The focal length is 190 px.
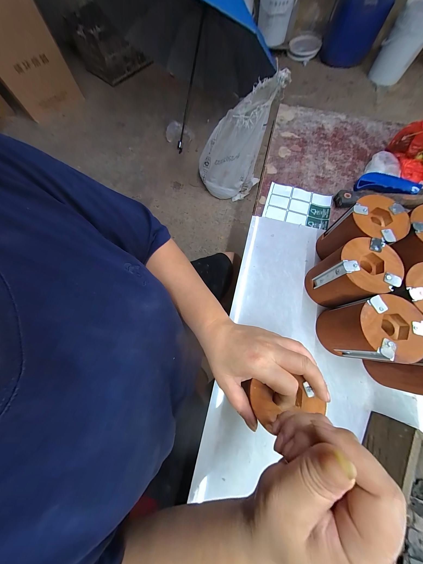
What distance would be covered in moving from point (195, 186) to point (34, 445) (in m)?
1.416

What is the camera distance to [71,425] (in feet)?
0.413

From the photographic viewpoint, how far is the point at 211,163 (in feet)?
3.700

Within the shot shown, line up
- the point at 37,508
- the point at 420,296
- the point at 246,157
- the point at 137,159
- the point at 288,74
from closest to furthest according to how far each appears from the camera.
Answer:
the point at 37,508 < the point at 420,296 < the point at 288,74 < the point at 246,157 < the point at 137,159

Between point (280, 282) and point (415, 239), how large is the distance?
0.191 meters

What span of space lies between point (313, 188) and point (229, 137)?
822mm

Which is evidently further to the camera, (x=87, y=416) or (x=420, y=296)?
(x=420, y=296)

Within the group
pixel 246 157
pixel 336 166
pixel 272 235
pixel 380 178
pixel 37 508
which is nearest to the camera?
pixel 37 508

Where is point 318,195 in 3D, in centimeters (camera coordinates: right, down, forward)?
(24.3, -19.6, 42.1)

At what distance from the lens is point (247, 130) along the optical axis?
914mm

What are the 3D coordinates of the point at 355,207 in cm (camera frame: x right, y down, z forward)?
(21.2, -11.0, 27.3)

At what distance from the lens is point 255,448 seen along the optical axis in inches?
10.14

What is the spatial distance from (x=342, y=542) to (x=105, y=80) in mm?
2650

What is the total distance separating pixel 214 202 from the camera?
1.269 m

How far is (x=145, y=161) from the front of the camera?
1.410m

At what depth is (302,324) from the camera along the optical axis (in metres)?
0.321

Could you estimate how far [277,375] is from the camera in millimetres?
179

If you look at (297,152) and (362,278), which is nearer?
(362,278)

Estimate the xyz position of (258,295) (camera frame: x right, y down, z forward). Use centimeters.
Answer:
(8.5, 2.4, 33.4)

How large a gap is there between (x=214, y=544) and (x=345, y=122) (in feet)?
2.653

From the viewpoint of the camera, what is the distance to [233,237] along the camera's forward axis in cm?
118.9

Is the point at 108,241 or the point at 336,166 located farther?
the point at 336,166

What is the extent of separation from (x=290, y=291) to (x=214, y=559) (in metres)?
0.305
